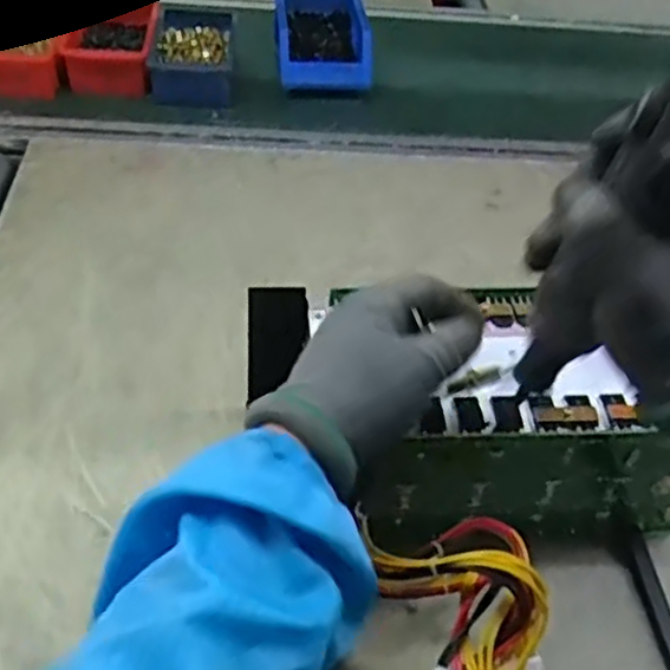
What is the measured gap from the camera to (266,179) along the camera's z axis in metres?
0.816

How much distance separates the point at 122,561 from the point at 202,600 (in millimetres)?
60

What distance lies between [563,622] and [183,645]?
0.313 m

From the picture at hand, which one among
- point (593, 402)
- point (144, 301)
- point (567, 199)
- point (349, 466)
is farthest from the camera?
point (144, 301)

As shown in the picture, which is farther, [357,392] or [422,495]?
[422,495]

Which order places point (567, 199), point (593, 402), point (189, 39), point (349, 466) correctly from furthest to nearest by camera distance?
1. point (189, 39)
2. point (593, 402)
3. point (349, 466)
4. point (567, 199)

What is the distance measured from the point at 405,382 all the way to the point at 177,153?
535 millimetres

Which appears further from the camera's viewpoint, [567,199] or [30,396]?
[30,396]

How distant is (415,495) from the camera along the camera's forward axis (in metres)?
0.499

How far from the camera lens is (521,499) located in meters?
0.509

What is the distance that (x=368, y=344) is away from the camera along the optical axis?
1.229 feet

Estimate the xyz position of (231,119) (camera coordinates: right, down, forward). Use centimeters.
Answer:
(-11.7, -24.1, 89.6)

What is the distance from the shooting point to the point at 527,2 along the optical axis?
118.0 centimetres

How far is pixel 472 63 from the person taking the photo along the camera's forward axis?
0.985 meters

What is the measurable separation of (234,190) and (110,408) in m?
0.286

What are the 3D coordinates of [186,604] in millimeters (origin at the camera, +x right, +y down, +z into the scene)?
(-54, 98, 292)

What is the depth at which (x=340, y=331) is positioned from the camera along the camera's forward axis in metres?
0.378

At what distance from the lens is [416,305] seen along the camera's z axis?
1.358ft

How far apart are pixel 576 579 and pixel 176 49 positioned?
72.4 centimetres

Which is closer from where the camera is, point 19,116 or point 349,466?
point 349,466

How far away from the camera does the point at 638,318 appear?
317mm

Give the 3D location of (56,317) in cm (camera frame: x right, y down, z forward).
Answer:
(-23.0, -1.5, 66.3)

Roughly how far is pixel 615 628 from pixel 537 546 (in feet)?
0.225
